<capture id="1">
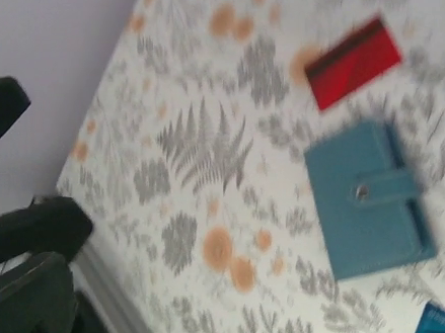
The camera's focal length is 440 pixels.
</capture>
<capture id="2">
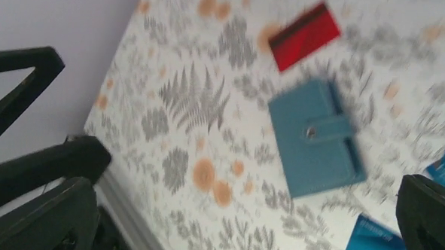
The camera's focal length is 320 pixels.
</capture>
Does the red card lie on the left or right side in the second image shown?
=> right
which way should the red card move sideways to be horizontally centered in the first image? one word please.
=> left
